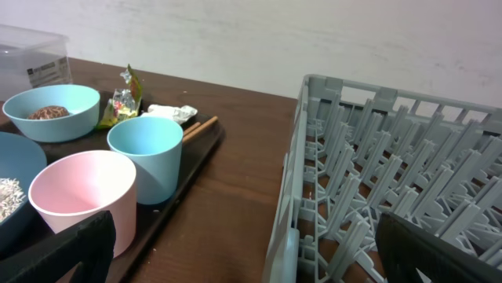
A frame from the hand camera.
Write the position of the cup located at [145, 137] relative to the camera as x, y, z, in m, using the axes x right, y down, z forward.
(-0.125, -0.003, 0.308)
